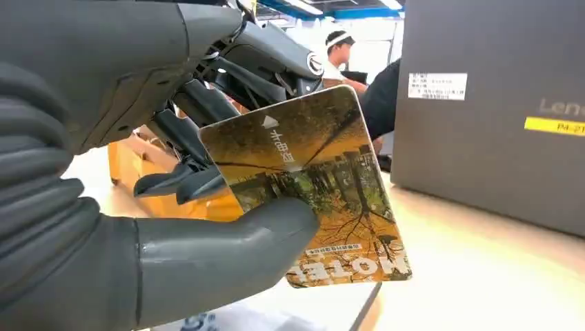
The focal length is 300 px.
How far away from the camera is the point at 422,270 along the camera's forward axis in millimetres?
277

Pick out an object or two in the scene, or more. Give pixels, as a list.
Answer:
- card (311, 186)
